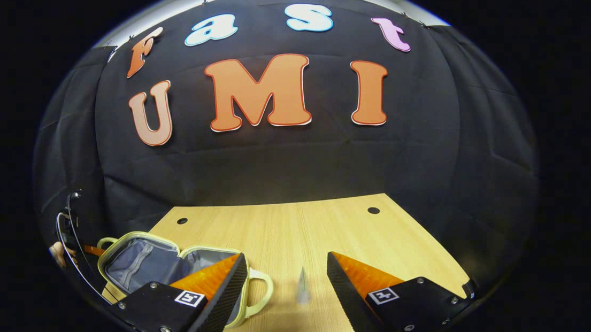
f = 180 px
(1) quick q: the small pale tube at x=302, y=288 farther from cam than the table at x=313, y=224? Return a boolean.
Solution: false
(2) Say how far the table at x=313, y=224 is from the small pale tube at x=302, y=288.
Solution: 304 mm
(3) Which is the more faraway one, the suitcase at x=153, y=259 or pixel x=319, y=201?
Solution: pixel x=319, y=201
(4) Work out how far pixel x=221, y=195 is from the camera's viewpoint.
Solution: 736 mm
(5) I want to know how far pixel x=313, y=67 is from the camera.
Solution: 523 mm
(6) pixel x=240, y=59 vs pixel x=336, y=133, which is further away
Solution: pixel x=336, y=133
(7) Answer this for the image: pixel x=269, y=270 closer to the camera than pixel x=218, y=180? Return a boolean.
Solution: true
(8) Find the distance between pixel x=221, y=195 and the suitcase at x=153, y=259.
Solution: 459 mm
